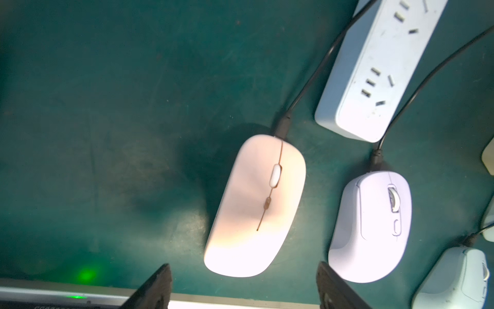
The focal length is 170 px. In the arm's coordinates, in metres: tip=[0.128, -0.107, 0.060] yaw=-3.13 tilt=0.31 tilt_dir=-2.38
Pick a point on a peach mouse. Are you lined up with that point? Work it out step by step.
Peach mouse: pixel (256, 208)
Spot straight below the gripper: (234, 234)
Error right in the image ≈ 0.015 m
Error up in the image ≈ 0.016 m
Image right, in the arm's axes = (cos(yaw), sin(yaw)) = (cos(-3.13), sin(-3.13)) = (-1.000, -0.012)
Image up, in the arm's axes = (-sin(yaw), cos(yaw)) = (0.012, -1.000)
Move = error right · image right + error up · image up = 0.015 · (-1.000, -0.012) + 0.016 · (0.012, -1.000) = (-0.015, -0.016) m
Target = tip + move = (0.128, -0.107) + (-0.015, -0.016) = (0.113, -0.123) m
Distance to move = √((-0.015)² + (-0.016)²) = 0.022 m
Lined up (within 0.02 m)? 0.022 ≥ 0.02, so no
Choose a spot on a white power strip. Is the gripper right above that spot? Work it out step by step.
White power strip: pixel (374, 66)
Spot straight below the gripper: (234, 234)
Error right in the image ≈ 0.087 m
Error up in the image ≈ 0.101 m
Image right, in the arm's axes = (cos(yaw), sin(yaw)) = (cos(-3.13), sin(-3.13)) = (-1.000, -0.012)
Image up, in the arm's axes = (-sin(yaw), cos(yaw)) = (0.012, -1.000)
Move = error right · image right + error up · image up = 0.087 · (-1.000, -0.012) + 0.101 · (0.012, -1.000) = (-0.086, -0.102) m
Target = tip + move = (0.128, -0.107) + (-0.086, -0.102) = (0.042, -0.209) m
Distance to move = √((-0.086)² + (-0.102)²) = 0.133 m
Lined up (within 0.02 m)? 0.133 ≥ 0.02, so no
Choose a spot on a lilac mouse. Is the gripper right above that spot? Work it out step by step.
Lilac mouse: pixel (371, 227)
Spot straight below the gripper: (234, 234)
Error right in the image ≈ 0.111 m
Error up in the image ≈ -0.007 m, after correcting for the viewing angle (in raw pixels, the point is above the landing spot)
Image right, in the arm's axes = (cos(yaw), sin(yaw)) = (cos(-3.13), sin(-3.13)) = (-1.000, -0.012)
Image up, in the arm's axes = (-sin(yaw), cos(yaw)) = (0.012, -1.000)
Move = error right · image right + error up · image up = 0.111 · (-1.000, -0.012) + (-0.007) · (0.012, -1.000) = (-0.111, 0.006) m
Target = tip + move = (0.128, -0.107) + (-0.111, 0.006) = (0.017, -0.101) m
Distance to move = √((-0.111)² + 0.006²) = 0.111 m
Lined up (within 0.02 m)? 0.111 ≥ 0.02, so no
